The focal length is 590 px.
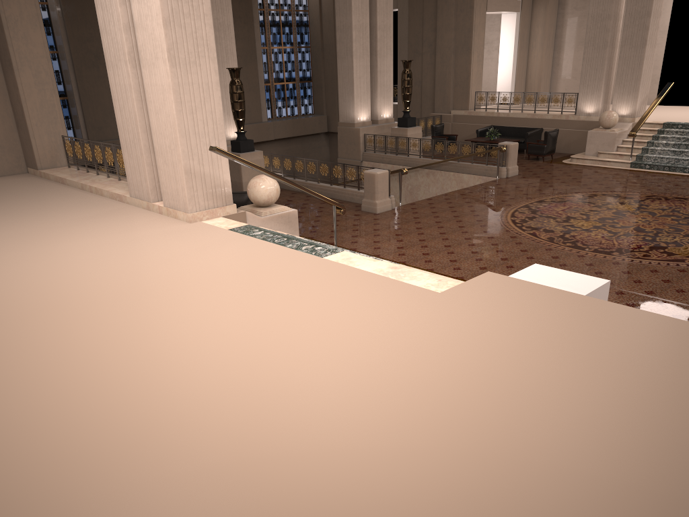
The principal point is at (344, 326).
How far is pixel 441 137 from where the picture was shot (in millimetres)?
19096

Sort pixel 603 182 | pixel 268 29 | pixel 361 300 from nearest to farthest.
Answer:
1. pixel 361 300
2. pixel 603 182
3. pixel 268 29

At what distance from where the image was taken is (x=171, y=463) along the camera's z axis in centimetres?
315

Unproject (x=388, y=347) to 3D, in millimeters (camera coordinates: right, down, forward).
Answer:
(321, 154, 4317)

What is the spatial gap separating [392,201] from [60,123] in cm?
678

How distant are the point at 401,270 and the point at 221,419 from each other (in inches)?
114

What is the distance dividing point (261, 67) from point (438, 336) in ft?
70.3

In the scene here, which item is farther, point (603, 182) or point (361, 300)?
point (603, 182)

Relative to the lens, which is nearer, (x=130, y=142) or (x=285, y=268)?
(x=285, y=268)

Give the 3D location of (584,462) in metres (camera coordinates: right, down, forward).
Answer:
(1.23, 0.70, 3.04)

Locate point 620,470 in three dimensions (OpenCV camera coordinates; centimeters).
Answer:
(138, 72, 298)

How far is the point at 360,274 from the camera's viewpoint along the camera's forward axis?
19.0 feet

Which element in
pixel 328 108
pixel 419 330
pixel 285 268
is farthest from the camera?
pixel 328 108

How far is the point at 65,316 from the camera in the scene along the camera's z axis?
16.7 feet

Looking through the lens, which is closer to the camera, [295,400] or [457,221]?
[295,400]

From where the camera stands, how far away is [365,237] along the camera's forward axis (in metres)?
10.5

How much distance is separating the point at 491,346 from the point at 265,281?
2.39 metres

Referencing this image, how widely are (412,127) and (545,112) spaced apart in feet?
15.4

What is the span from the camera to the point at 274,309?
505cm

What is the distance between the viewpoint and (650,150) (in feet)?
51.7

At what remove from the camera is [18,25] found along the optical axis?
10.8 meters

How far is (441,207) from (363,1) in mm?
8366

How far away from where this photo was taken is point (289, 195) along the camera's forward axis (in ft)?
45.8
